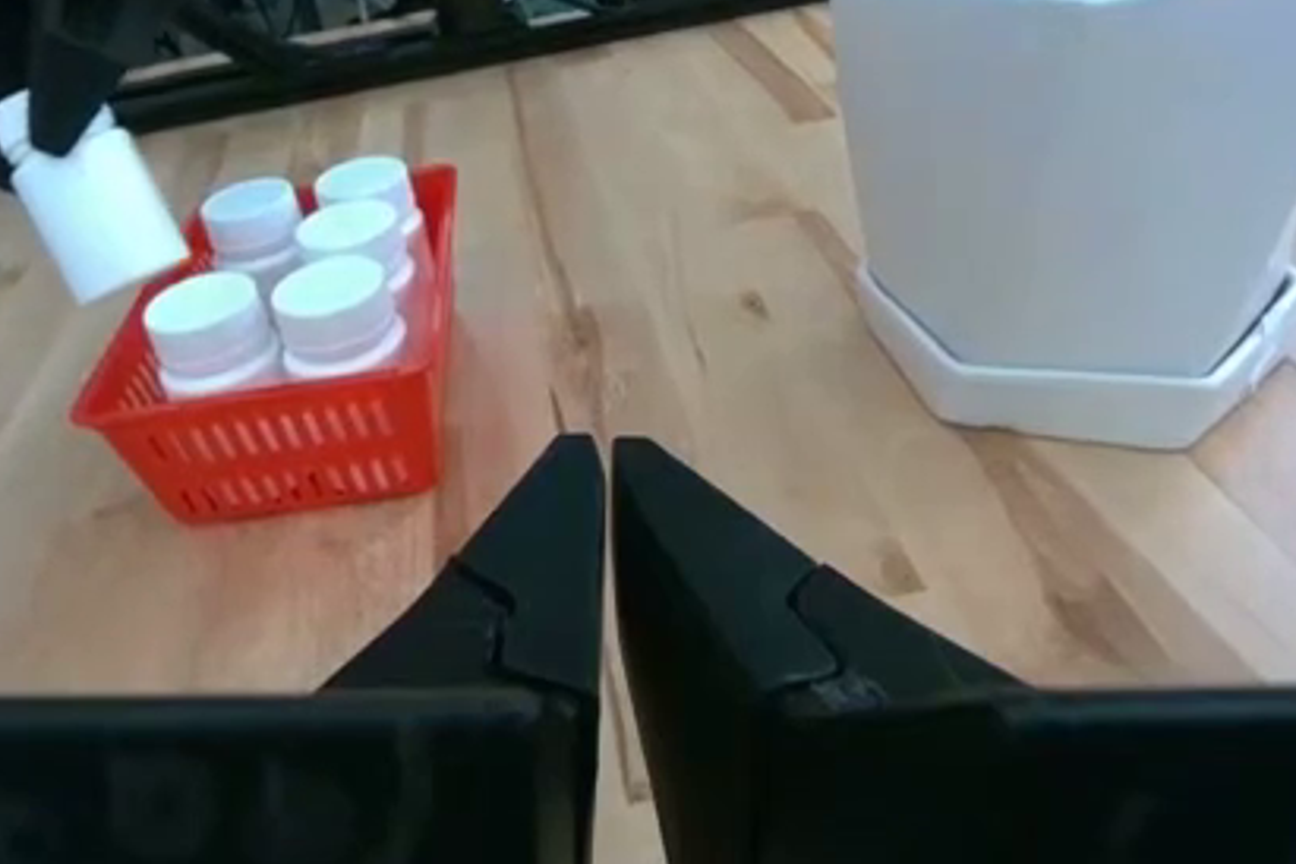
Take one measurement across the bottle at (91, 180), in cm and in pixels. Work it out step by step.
Real span ~ 3.8 cm
Endpoints: (29, 212), (139, 157)
Apparent span = sqrt((139 - 29)**2 + (212 - 157)**2) = 123 px
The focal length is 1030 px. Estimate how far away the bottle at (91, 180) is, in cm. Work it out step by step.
Distance = focal length * real span / apparent span = 1030 * 3.8 / 123 = 31.8 cm
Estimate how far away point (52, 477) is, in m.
0.383
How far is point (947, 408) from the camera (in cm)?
31.8
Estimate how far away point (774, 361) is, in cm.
36.6
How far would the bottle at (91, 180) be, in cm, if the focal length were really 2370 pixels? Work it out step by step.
Distance = focal length * real span / apparent span = 2370 * 3.8 / 123 = 73.2 cm
